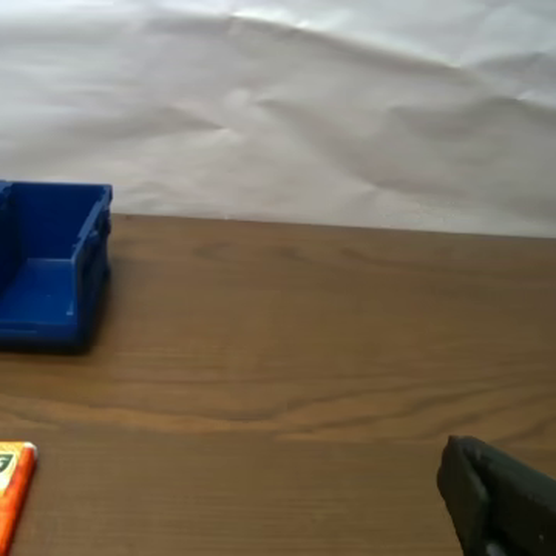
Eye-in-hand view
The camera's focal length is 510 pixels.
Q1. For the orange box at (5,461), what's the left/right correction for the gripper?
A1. Approximately 11.3cm left.

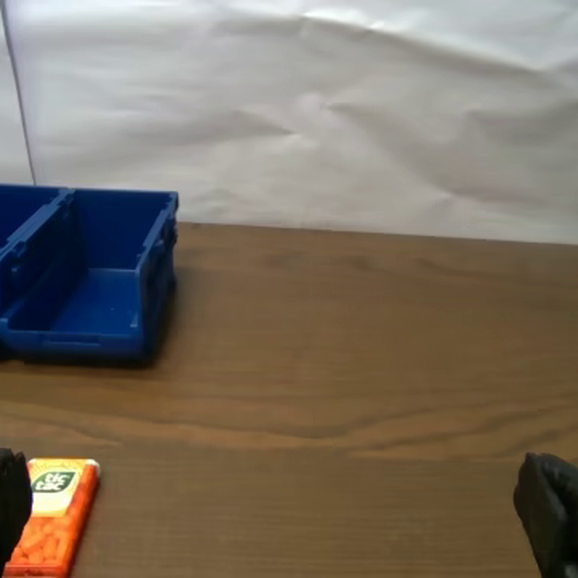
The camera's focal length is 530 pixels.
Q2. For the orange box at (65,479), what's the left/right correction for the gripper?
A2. Approximately 11.3cm left.

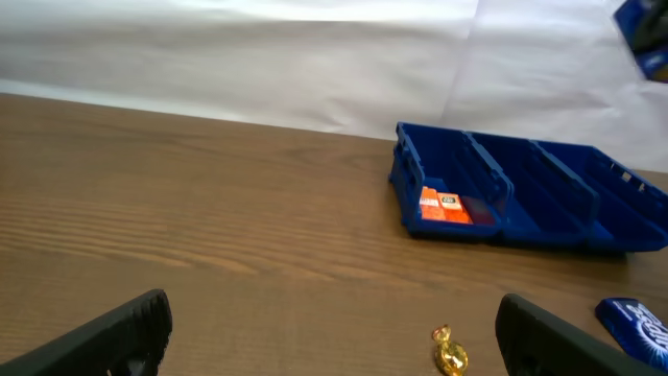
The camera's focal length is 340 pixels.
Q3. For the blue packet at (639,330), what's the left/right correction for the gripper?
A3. Approximately 25.4cm right.

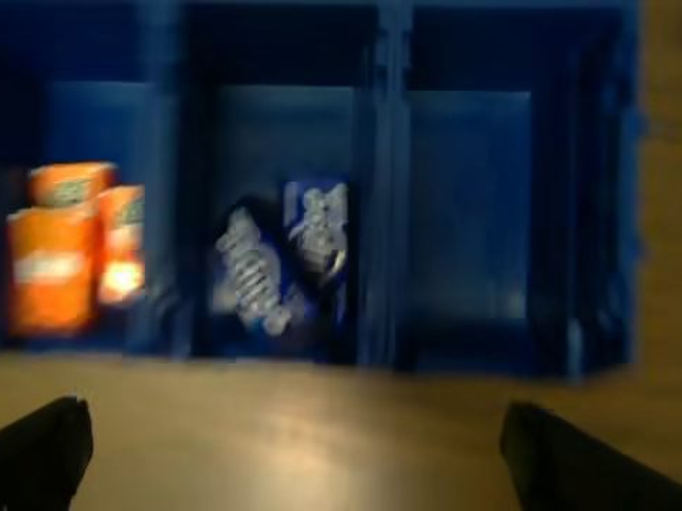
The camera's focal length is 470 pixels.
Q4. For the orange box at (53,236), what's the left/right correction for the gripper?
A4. Approximately 13.1cm left.

